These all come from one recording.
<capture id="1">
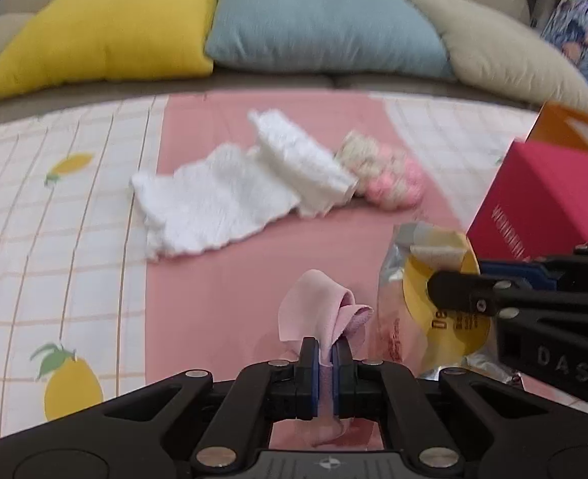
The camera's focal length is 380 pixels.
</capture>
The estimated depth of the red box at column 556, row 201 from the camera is 0.204 meters.
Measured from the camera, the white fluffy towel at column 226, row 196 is 0.337 meters away.
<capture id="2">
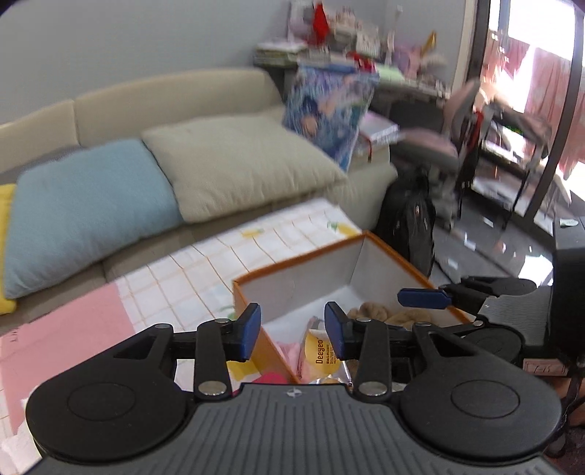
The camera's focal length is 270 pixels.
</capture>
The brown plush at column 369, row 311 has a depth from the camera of 0.350 meters.
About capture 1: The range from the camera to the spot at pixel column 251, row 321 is 0.259 meters.
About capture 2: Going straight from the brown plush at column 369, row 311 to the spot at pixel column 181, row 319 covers 0.270 meters.
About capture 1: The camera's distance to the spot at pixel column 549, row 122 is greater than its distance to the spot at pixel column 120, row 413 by 0.270 meters.
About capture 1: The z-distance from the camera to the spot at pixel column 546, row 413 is 0.061 meters.
